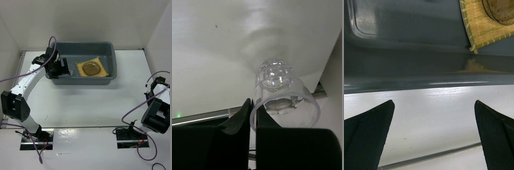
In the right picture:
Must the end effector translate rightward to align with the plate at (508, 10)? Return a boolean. True
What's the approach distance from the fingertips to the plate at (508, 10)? 24.3 cm.
